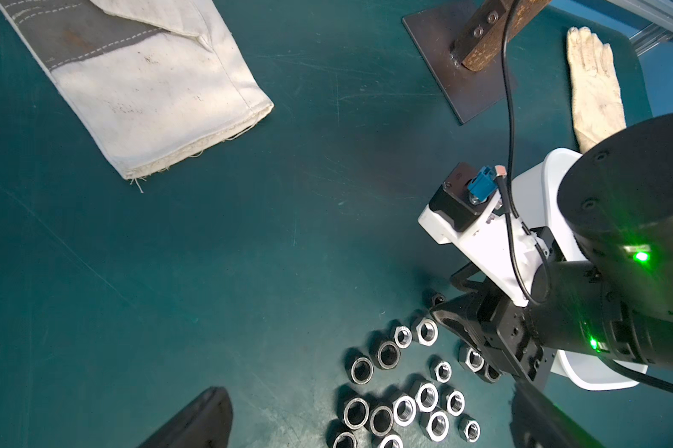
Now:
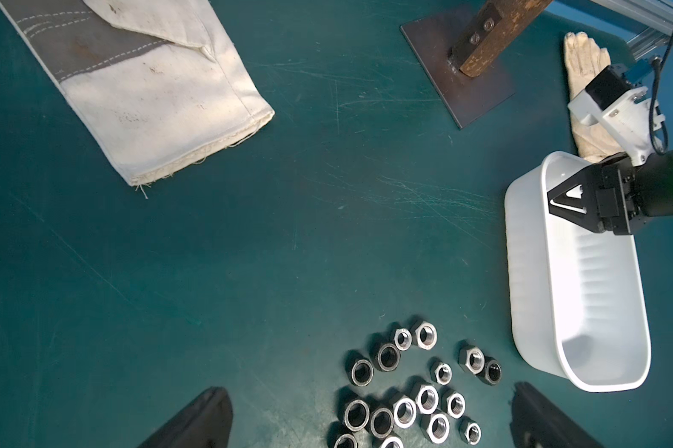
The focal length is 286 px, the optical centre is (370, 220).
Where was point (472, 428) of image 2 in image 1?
[472, 425]
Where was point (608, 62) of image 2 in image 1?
[610, 58]
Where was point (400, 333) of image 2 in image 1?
[400, 331]
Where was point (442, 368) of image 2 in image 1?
[442, 366]
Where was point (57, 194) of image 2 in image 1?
[49, 188]
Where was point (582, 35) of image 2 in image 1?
[585, 30]
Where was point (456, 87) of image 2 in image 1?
[458, 82]
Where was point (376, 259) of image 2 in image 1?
[377, 256]
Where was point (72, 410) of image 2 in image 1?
[66, 409]
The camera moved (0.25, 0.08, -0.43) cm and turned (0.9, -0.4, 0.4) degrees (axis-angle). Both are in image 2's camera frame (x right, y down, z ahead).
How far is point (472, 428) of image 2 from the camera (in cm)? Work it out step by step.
In image 1: (472, 425)
Lens distortion: small, but non-square pixels can throw off triangulation
Depth by eye ≈ 28.0 cm
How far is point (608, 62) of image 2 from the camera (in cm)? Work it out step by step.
In image 1: (610, 58)
Lens distortion: small, but non-square pixels can throw off triangulation
Depth by eye ≈ 53.3 cm
